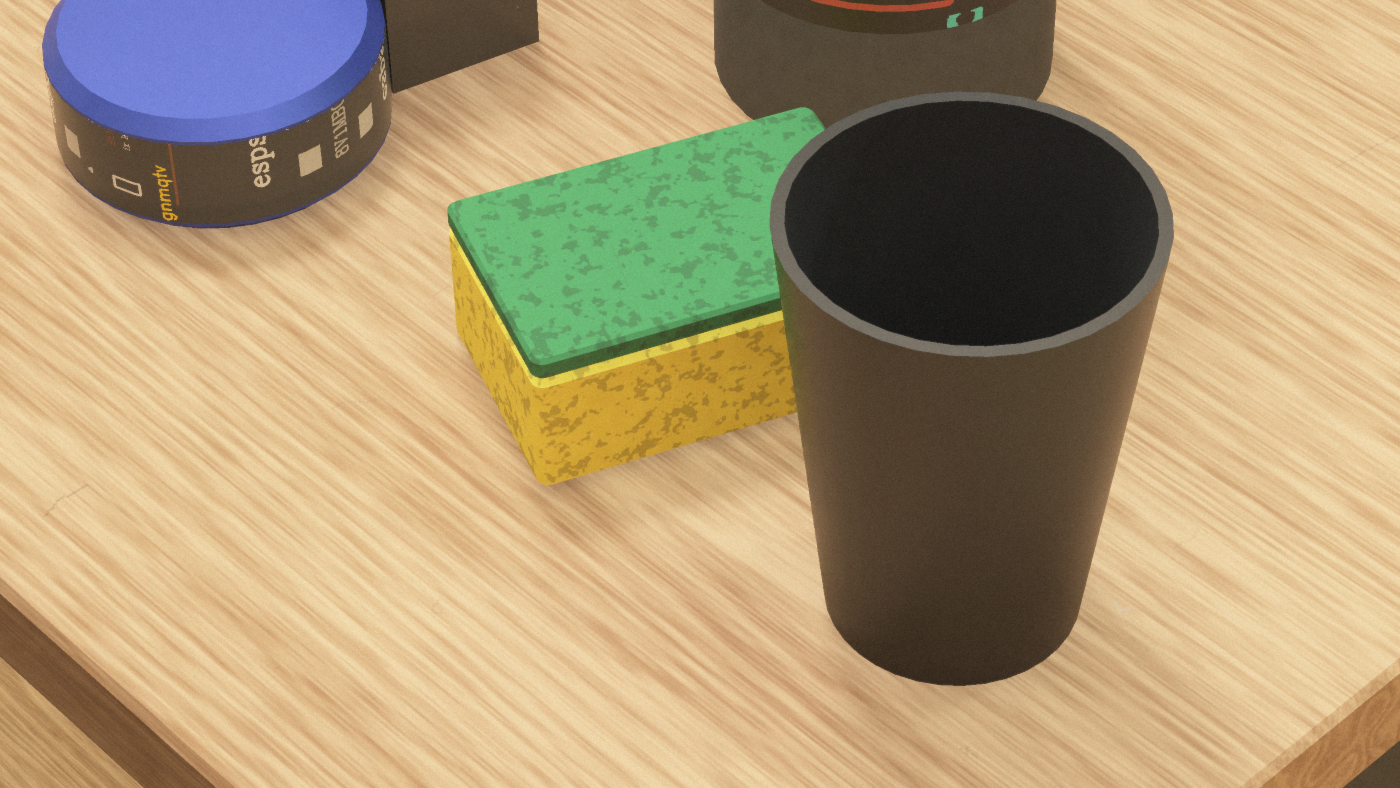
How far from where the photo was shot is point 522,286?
0.83m

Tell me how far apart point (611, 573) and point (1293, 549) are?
0.502 ft

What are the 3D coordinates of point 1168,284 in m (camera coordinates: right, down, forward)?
(0.113, -0.026, 0.891)

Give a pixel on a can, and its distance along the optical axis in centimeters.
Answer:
[217,103], 89.0 centimeters

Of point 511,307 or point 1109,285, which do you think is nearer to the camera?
point 1109,285

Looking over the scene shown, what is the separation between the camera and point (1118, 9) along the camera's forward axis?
3.179 ft

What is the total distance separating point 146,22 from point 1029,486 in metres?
0.28

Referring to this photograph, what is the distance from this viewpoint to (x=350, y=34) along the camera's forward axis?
0.91m

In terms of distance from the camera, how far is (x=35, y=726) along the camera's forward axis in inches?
70.68

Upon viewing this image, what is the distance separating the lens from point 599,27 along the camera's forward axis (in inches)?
38.04

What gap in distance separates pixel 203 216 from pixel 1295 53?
0.934 feet

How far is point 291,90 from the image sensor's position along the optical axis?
89.3 cm

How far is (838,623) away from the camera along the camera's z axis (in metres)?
0.81

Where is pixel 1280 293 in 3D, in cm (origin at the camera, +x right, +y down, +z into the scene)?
(14.0, -2.4, 88.8)

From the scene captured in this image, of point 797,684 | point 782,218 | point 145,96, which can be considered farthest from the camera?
point 145,96

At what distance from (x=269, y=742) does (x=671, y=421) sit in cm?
12.2

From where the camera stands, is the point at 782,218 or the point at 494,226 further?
the point at 494,226

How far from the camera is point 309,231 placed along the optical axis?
35.77 inches
